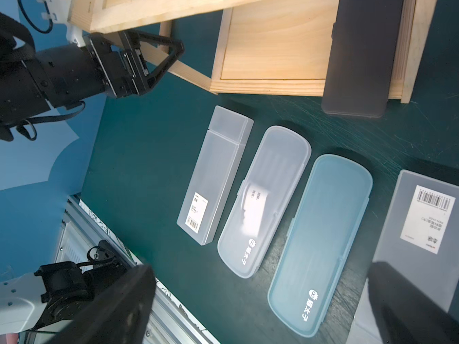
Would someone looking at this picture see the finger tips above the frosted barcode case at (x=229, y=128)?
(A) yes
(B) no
B
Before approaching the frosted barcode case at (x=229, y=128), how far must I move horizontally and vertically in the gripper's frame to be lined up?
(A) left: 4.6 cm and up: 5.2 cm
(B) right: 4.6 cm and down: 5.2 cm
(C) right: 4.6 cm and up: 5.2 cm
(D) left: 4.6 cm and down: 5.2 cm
D
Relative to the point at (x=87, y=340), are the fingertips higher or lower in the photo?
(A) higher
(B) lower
A
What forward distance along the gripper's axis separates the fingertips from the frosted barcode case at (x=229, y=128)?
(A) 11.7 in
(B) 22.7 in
A
